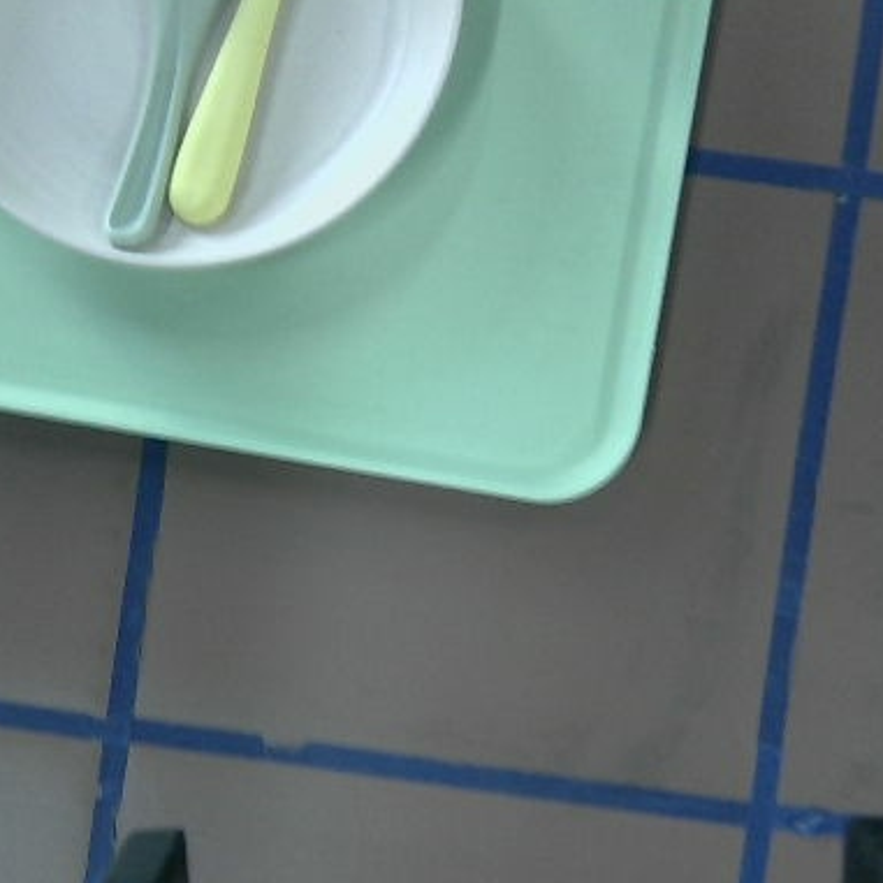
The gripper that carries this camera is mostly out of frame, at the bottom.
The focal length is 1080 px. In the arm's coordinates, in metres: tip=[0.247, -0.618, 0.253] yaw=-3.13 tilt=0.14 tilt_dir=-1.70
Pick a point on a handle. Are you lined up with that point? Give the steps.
Handle: pixel (209, 156)
Spot straight below the gripper: (455, 637)
Offset right in the picture ≈ -0.086 m
Offset up in the picture ≈ 0.177 m
Picture right, in the arm's axes = (cos(yaw), sin(yaw)) = (cos(-3.13), sin(-3.13)) = (-1.000, -0.012)
Picture up, in the arm's axes = (-sin(yaw), cos(yaw)) = (0.012, -1.000)
Move = offset right × picture right + offset up × picture up = -0.086 × (-1.000, -0.012) + 0.177 × (0.012, -1.000) = (0.088, -0.176) m
Target = tip + move = (0.247, -0.618) + (0.088, -0.176) = (0.335, -0.794) m
Distance to move = √(0.088² + (-0.176)²) = 0.197 m
Lined up (within 0.02 m)? 0.197 ≥ 0.02, so no
